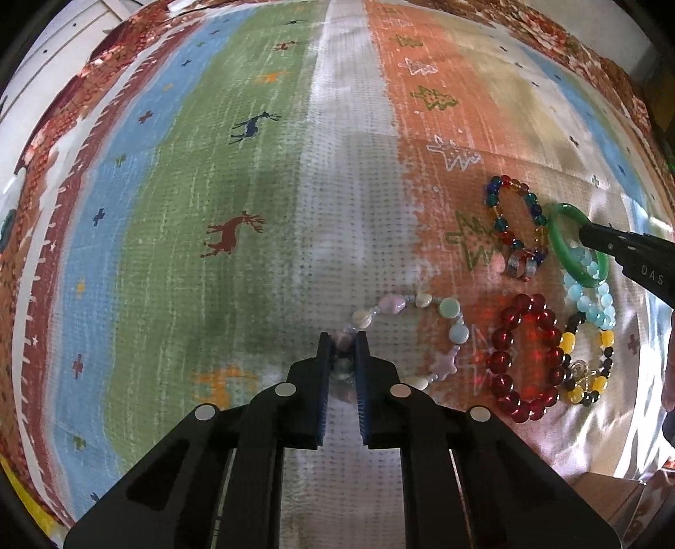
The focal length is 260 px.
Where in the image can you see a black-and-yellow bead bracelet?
(589, 372)

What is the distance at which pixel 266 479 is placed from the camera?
0.04 m

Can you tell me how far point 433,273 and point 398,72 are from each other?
19.8 centimetres

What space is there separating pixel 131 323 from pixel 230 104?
0.578 feet

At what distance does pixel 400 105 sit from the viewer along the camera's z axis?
0.17m

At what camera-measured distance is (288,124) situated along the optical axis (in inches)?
5.99

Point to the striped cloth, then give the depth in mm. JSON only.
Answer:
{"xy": [253, 190], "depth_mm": 136}

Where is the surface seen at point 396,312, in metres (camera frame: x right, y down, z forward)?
(0.026, 0.016, 0.123)

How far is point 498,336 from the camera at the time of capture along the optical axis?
0.395 feet

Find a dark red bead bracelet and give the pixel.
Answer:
(525, 359)

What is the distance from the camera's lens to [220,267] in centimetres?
12.4

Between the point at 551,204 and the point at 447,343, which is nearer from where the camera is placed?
the point at 447,343

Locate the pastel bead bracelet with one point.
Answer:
(449,311)

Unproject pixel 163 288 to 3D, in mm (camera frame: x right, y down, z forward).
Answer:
(-100, 5, 120)

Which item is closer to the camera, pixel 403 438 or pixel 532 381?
pixel 403 438

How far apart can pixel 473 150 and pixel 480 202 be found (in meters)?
0.05

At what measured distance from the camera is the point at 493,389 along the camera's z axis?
114mm

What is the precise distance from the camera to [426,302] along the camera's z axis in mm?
125

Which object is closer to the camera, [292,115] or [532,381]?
[532,381]

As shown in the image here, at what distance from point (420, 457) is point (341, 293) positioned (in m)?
0.08

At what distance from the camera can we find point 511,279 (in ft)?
0.43
